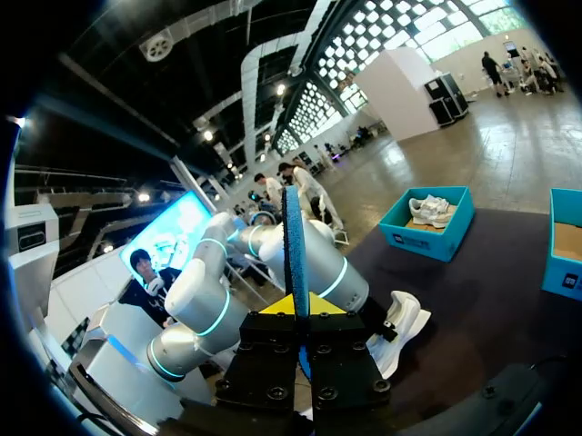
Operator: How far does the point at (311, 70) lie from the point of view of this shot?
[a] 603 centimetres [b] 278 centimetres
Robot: [a]
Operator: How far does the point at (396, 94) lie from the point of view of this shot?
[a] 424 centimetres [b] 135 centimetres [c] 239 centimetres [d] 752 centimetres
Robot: [a]
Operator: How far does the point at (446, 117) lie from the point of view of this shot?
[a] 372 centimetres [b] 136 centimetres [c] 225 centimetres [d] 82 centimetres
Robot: [a]
